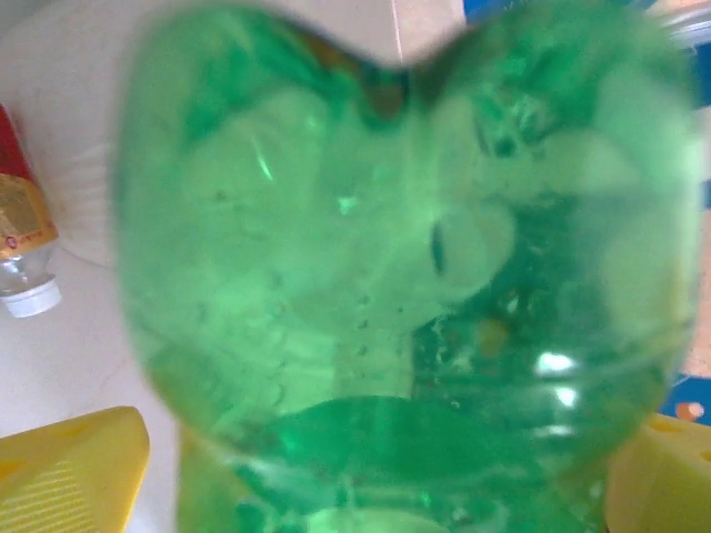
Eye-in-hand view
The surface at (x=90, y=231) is 51 mm above the tabletop.
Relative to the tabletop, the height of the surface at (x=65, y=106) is 91 mm.
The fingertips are 302 mm off the tabletop.
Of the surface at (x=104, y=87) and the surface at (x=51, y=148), the surface at (x=104, y=87) is higher.
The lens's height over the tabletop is 339 mm.
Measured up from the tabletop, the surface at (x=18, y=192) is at 57 mm.
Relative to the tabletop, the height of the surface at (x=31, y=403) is 0 mm.
